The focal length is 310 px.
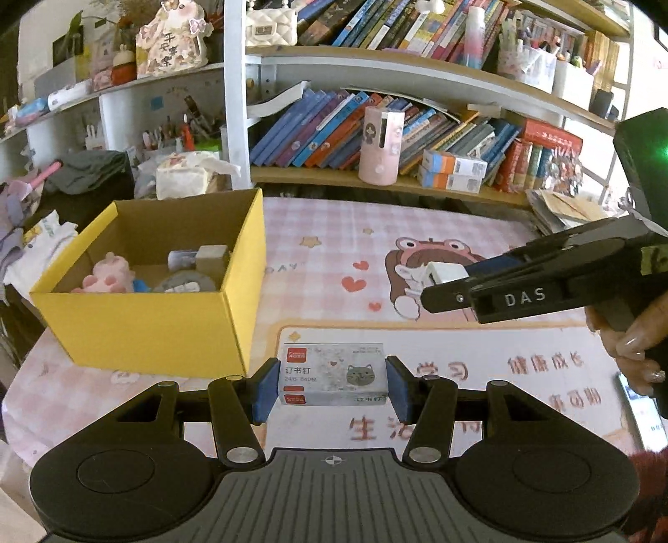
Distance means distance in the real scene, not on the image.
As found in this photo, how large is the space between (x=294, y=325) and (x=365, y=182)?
410 millimetres

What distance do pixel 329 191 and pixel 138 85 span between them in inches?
27.97

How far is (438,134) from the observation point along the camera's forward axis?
24.99 inches

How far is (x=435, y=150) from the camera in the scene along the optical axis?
0.648m

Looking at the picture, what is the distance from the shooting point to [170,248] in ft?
1.415

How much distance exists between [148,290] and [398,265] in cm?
37.5

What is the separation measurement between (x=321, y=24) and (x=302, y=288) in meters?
0.562

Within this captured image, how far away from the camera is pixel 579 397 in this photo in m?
0.285

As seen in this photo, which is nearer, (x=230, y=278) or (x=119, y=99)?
(x=230, y=278)

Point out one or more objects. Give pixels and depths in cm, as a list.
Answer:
- staple box (332, 374): 14.4 cm
- mat (417, 233): 56.3 cm
- yellow box (166, 326): 24.4 cm

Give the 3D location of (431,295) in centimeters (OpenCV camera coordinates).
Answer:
(6.4, 0.4, 20.0)

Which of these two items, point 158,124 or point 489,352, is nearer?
point 489,352

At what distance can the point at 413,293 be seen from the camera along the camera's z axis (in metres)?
0.428

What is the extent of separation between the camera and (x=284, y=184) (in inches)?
29.42

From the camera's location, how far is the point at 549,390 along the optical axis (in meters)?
0.298

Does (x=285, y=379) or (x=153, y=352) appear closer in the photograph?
(x=285, y=379)

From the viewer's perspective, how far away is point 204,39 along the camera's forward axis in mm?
468

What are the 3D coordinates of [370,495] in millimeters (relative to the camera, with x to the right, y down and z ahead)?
(7, 39, 49)
